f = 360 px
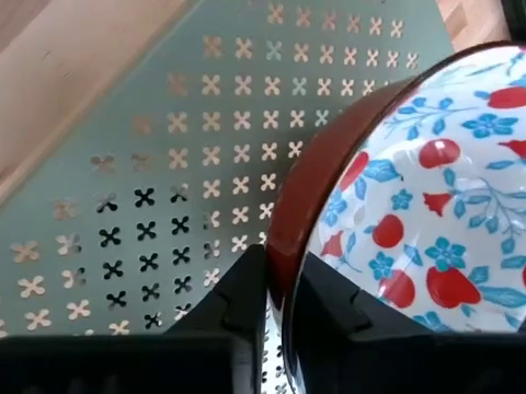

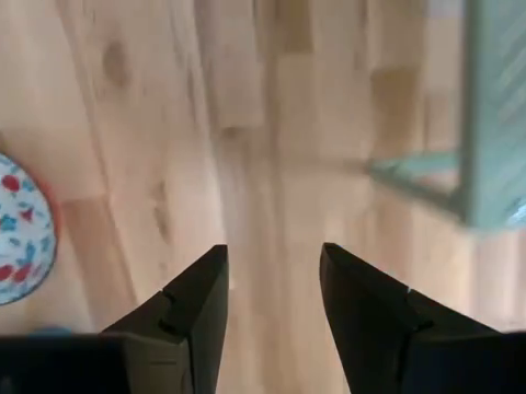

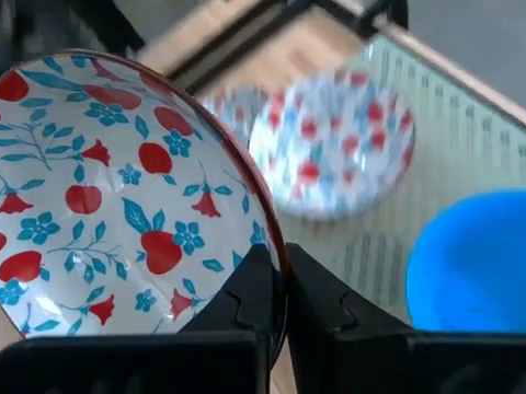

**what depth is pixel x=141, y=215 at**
0.145 m

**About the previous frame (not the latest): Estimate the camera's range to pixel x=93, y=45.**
0.262 m

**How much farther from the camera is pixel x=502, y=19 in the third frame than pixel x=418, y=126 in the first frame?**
1.242 m

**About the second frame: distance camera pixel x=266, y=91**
0.285 m

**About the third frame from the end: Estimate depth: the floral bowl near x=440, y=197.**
0.142 m

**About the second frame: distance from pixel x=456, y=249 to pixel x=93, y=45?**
0.357 m

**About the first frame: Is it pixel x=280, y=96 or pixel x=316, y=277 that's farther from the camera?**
pixel x=280, y=96

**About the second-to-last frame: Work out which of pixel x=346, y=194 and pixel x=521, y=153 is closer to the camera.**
pixel x=521, y=153

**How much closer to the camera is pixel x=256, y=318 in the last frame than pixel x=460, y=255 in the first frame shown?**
0.083 m

